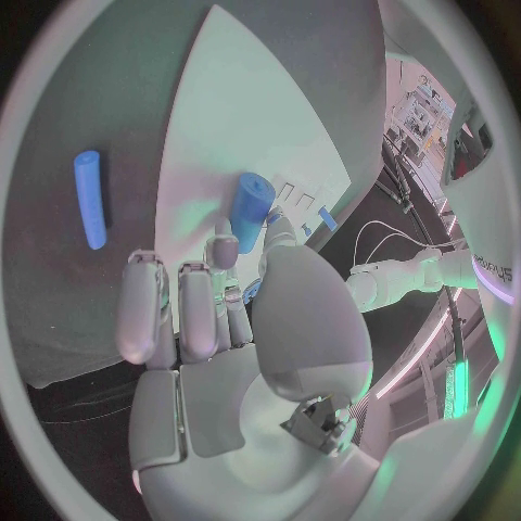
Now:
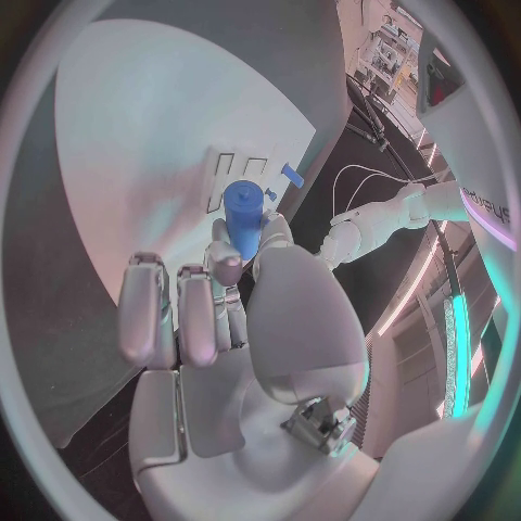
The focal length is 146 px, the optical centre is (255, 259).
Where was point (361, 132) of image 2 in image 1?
[389, 192]
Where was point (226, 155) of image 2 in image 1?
[288, 185]
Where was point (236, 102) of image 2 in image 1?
[305, 144]
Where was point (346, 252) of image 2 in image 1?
[362, 301]
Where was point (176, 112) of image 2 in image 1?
[268, 134]
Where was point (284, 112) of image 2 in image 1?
[333, 162]
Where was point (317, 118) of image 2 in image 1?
[354, 172]
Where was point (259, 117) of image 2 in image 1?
[316, 161]
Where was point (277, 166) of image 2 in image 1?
[317, 206]
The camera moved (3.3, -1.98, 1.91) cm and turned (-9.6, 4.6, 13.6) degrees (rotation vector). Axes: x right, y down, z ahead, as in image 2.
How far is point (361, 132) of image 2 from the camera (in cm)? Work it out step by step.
In image 1: (389, 192)
Lens distortion: too large to triangulate
Estimated depth ≈ 48.6 cm
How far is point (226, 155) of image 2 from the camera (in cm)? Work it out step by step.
In image 1: (288, 185)
Lens distortion: too large to triangulate
Estimated depth ≈ 12.7 cm
